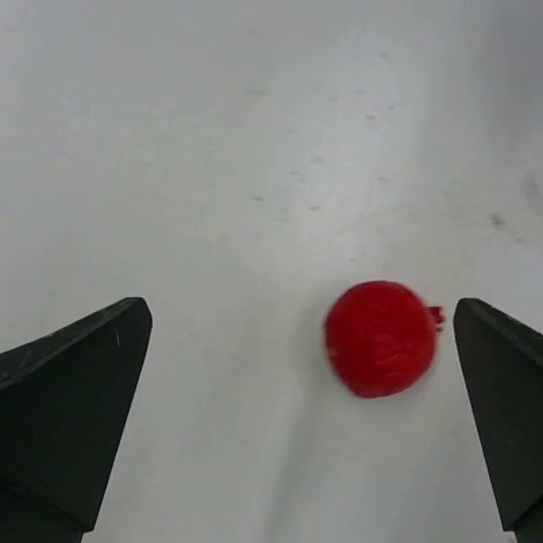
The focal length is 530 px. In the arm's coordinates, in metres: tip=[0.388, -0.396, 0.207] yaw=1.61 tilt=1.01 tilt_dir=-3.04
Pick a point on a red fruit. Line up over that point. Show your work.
Red fruit: at (381, 338)
Going straight down, the gripper lands at: (335, 317)
Gap right in the picture ≈ 0.025 m
Gap up in the picture ≈ -0.012 m
Picture right, in the arm's axes = (cos(yaw), sin(yaw)) = (cos(1.61), sin(1.61)) = (-0.039, 0.999)
Picture up, in the arm's axes = (-sin(yaw), cos(yaw)) = (-0.999, -0.039)
Move = gap right * picture right + gap up * picture up = 0.025 * (-0.039, 0.999) + (-0.012) * (-0.999, -0.039) = (0.011, 0.025) m
Target = tip + move = (0.388, -0.396) + (0.011, 0.025) = (0.399, -0.371) m
Length of the move = sqrt(0.011^2 + 0.025^2) = 0.027 m
Lined up already (within 0.02 m)? 0.027 >= 0.02, so no
